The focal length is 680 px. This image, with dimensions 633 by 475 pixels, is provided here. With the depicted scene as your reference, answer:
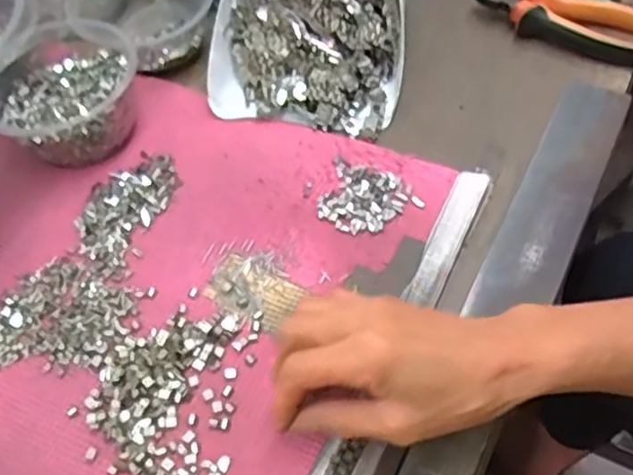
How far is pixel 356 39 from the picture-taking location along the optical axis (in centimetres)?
52.7

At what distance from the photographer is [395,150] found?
510mm

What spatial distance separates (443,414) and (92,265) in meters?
0.263

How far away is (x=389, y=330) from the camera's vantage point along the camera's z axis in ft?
1.067

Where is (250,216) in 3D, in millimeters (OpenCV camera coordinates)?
(-45, -14, 477)

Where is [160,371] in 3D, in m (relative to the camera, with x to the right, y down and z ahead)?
(-0.092, 0.079, 0.409)

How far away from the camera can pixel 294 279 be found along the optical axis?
44.2cm

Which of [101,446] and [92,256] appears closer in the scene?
[101,446]

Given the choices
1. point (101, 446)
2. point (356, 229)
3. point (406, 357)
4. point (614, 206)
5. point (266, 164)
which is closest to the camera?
point (406, 357)

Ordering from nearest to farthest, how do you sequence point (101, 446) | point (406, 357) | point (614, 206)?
1. point (406, 357)
2. point (101, 446)
3. point (614, 206)

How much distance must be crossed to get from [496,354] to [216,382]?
167 mm

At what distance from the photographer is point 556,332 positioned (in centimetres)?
33.5

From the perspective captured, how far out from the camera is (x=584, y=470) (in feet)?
3.275

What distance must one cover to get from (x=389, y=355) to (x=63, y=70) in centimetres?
36.5

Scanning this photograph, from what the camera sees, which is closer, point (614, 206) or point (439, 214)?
point (439, 214)

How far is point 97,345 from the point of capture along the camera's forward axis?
429mm

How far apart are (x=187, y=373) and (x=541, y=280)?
22.6 centimetres

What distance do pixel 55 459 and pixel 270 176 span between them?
0.227 m

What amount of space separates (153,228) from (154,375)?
0.115 meters

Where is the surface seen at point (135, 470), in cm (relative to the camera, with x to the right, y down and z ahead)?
(-9.9, 12.8, 38.3)

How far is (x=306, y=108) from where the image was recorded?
1.708 ft

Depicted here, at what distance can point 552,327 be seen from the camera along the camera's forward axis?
1.112 ft

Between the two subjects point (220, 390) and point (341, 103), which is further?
point (341, 103)
